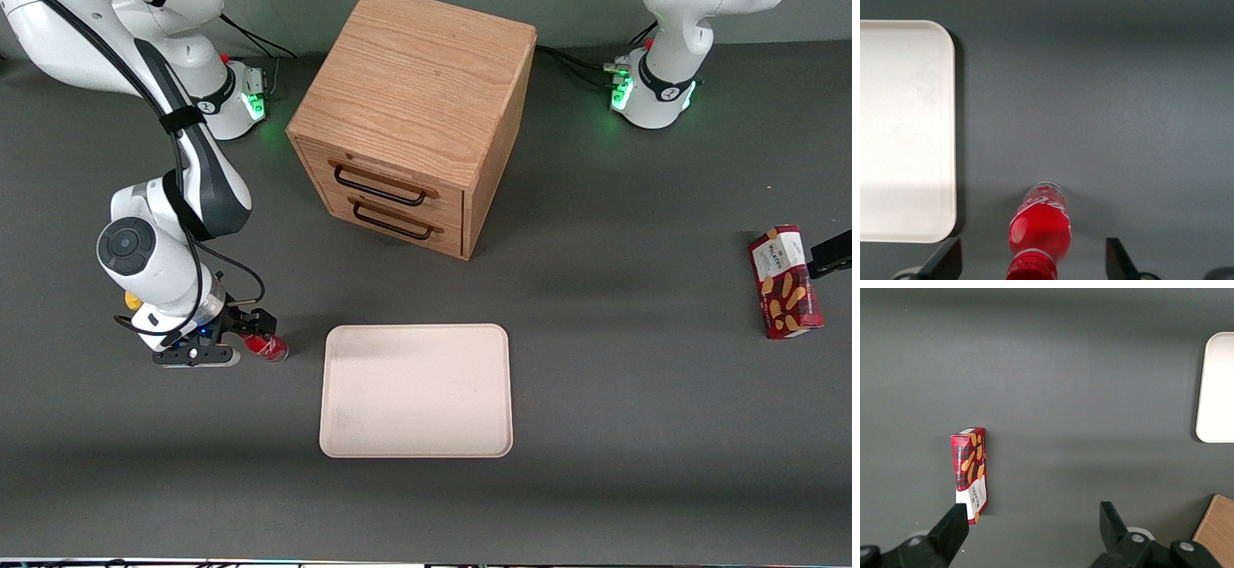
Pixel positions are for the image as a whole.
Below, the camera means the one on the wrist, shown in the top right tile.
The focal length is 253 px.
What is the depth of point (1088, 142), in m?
0.306
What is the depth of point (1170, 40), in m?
0.296
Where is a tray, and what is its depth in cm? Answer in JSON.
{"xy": [893, 130], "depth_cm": 30.8}
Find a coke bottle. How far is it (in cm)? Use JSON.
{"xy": [1038, 245], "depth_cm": 16.2}
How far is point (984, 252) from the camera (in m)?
0.318
